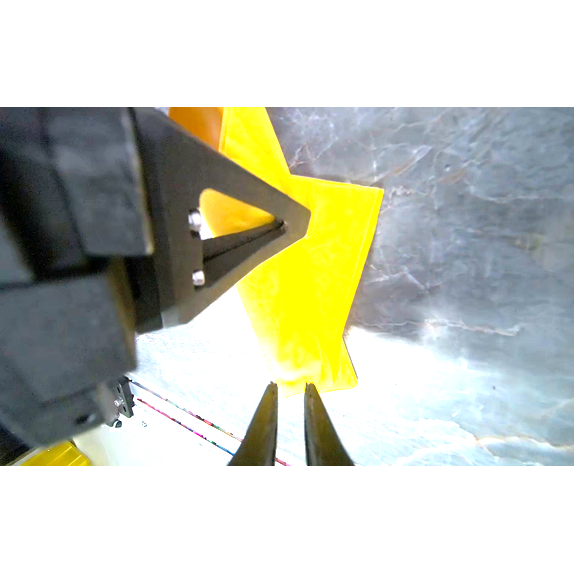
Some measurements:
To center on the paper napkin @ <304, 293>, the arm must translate right.
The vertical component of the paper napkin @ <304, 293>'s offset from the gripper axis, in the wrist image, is 2.3 cm up.
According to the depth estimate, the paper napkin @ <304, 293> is 12.8 cm from the camera.
